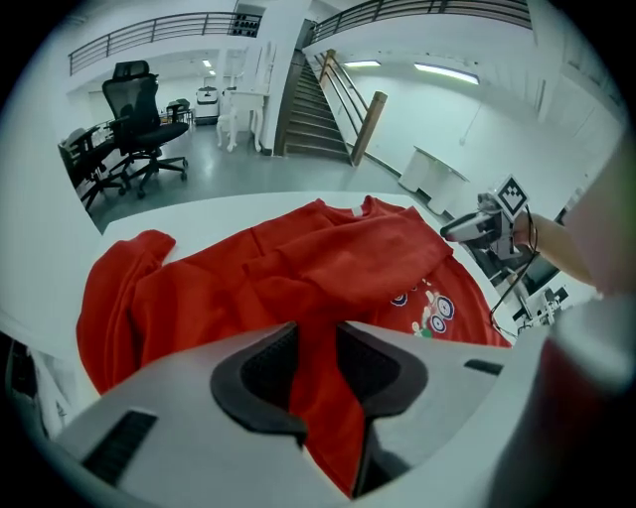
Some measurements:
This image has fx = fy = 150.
depth of the surface at <257, 152>
1.722 metres.

depth of the surface at <380, 309>
0.152 metres.

depth of the surface at <229, 182>
1.148 metres.

depth of the surface at <406, 123>
2.257 metres.

depth of the surface at <322, 376>
0.096 metres.

